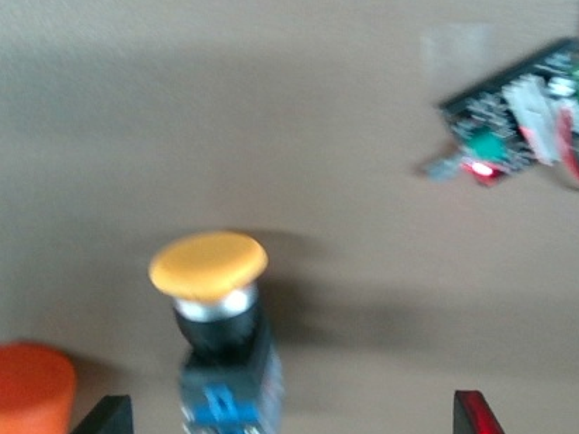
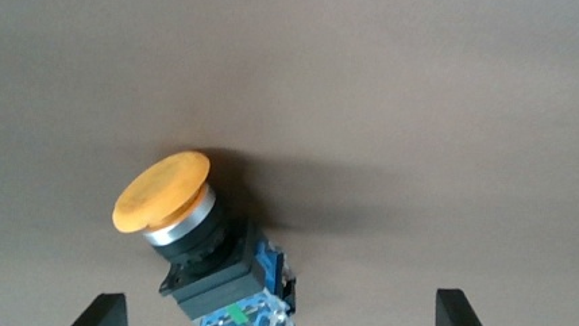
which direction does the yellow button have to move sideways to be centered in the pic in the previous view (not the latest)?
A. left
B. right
B
